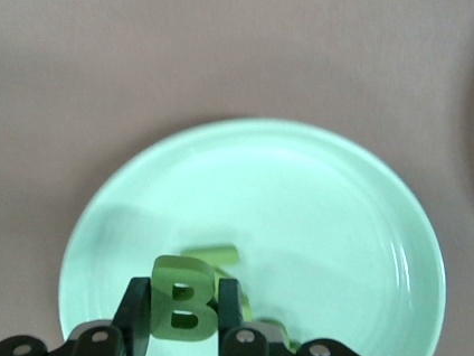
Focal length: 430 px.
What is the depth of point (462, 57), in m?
0.222
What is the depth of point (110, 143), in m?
0.230
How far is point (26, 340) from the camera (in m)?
0.112
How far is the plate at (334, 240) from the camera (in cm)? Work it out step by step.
Physical size ≈ 18.0 cm
Edges: (83, 214), (442, 269)
Size in the image = √((442 - 83)² + (269 - 214)²) = 363 px
Distance from the camera = focal length × physical size / size in the image = 430 × 18.0 / 363 = 21.3 cm
